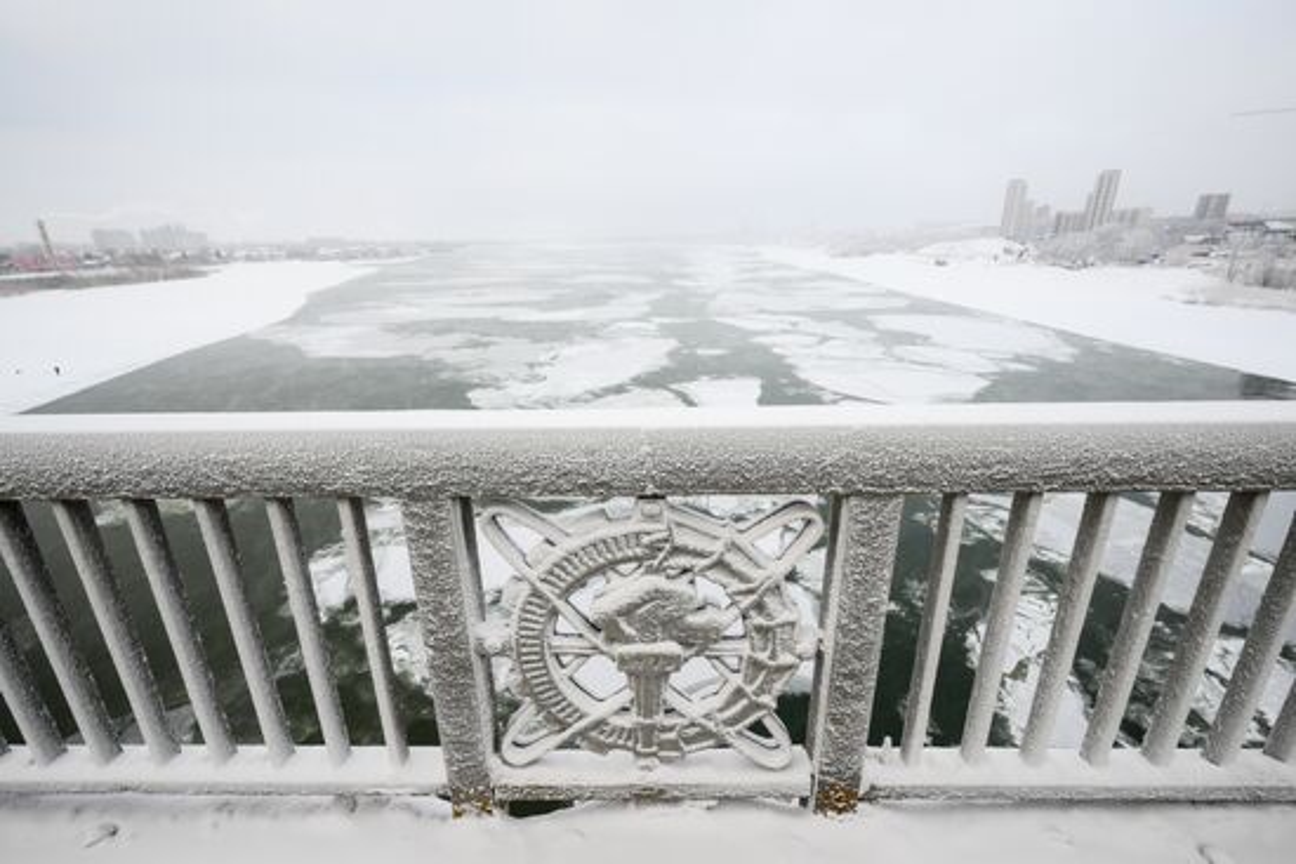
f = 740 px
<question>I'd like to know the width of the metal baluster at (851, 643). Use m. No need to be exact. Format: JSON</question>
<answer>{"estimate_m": 0.13}</answer>
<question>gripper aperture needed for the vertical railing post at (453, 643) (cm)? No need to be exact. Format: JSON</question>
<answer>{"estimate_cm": 10}</answer>
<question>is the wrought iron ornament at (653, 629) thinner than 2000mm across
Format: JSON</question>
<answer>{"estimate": true}</answer>
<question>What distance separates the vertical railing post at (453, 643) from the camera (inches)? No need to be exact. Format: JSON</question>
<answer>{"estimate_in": 64}</answer>
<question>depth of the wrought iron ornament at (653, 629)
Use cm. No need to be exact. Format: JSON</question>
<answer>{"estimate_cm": 159}</answer>
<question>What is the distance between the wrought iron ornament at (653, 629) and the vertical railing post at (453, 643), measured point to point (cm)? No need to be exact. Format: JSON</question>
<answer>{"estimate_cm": 45}</answer>
